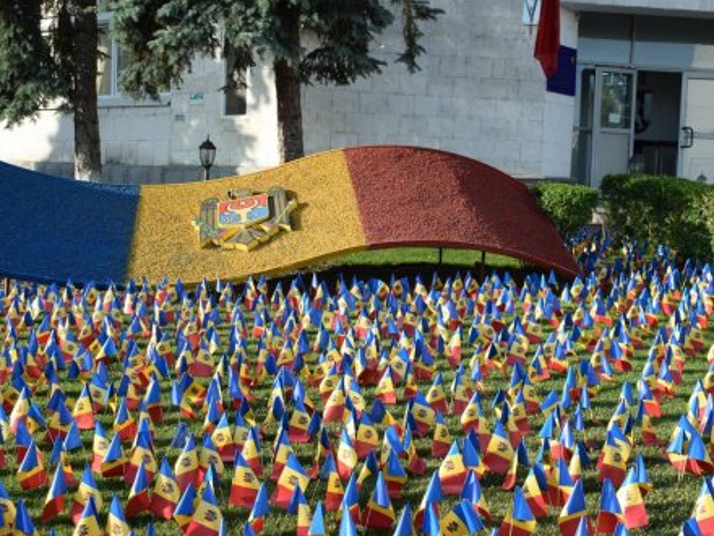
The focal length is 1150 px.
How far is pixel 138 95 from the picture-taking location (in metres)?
16.1

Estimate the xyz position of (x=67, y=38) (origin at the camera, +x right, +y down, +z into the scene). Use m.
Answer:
(-4.22, -3.35, 16.81)

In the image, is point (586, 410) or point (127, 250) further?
point (127, 250)

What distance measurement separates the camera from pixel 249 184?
11857 mm

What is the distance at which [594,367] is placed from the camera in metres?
7.42

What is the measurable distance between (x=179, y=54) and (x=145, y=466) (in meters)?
10.3

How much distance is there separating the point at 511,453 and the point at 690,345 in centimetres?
340

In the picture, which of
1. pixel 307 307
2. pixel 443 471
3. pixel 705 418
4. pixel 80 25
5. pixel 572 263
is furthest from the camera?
pixel 80 25

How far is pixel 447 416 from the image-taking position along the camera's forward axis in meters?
6.62

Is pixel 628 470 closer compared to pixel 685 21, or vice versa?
pixel 628 470

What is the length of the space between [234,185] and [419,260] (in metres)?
2.96

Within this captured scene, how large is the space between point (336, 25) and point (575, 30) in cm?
557

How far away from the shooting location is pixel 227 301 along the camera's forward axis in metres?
10.2

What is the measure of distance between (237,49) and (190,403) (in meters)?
9.76

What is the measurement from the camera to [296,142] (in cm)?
1617

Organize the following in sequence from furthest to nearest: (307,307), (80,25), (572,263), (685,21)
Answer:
1. (685,21)
2. (80,25)
3. (572,263)
4. (307,307)

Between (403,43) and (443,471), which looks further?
(403,43)

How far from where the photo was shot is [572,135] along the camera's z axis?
1975cm

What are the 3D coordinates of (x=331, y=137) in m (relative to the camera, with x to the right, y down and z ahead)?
(-0.40, -2.07, 18.17)

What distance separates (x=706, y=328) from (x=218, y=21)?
7.91 metres

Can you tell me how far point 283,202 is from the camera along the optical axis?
1153 cm

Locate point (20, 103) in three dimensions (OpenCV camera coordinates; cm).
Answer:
(-464, -227, 1590)

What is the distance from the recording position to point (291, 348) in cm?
781
